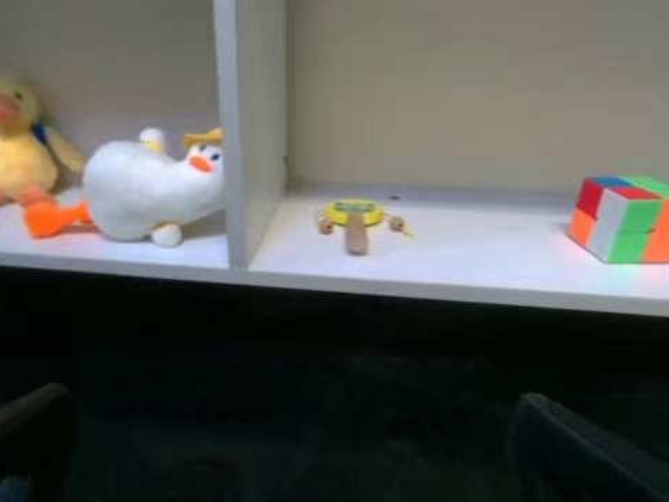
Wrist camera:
(1) Is the gripper going to be short of the multicoloured cube even after moving 6 inches in the direction it points?
Solution: Yes.
(2) Sideways, where's the multicoloured cube compared to the fingertips, in inches? Just the number. Count right as positive.
Solution: 9.1
